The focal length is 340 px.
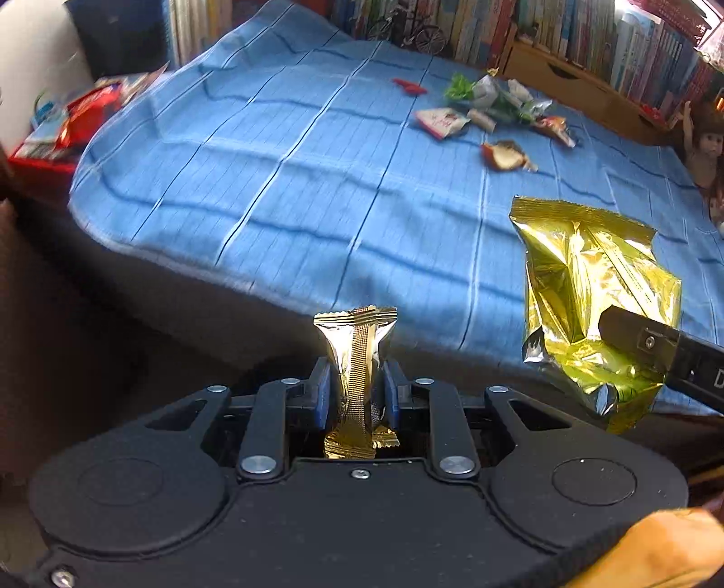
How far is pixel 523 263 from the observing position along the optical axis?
30.6 centimetres

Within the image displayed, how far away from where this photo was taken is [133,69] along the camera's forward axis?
380 mm

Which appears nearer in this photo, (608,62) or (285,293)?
(285,293)

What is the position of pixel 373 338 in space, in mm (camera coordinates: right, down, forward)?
(6, 22, 141)

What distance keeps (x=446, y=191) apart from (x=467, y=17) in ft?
1.618

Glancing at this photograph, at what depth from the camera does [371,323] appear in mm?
146

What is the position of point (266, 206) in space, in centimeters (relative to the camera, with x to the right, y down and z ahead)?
(-9.0, -7.6, 31.0)

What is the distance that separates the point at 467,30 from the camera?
0.530 metres

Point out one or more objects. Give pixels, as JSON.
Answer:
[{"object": "small gold wrapper", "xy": [358, 358]}]

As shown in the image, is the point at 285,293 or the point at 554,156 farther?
the point at 554,156

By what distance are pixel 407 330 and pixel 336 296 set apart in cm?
6.2

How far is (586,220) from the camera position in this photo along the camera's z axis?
0.586 feet

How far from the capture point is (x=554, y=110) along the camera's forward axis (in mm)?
508

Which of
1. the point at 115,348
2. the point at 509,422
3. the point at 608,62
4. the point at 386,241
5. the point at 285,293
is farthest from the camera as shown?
the point at 115,348

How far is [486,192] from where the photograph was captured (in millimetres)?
349

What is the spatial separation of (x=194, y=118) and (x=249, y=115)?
0.259ft

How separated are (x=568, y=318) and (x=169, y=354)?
978 mm

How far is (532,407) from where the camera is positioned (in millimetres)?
80
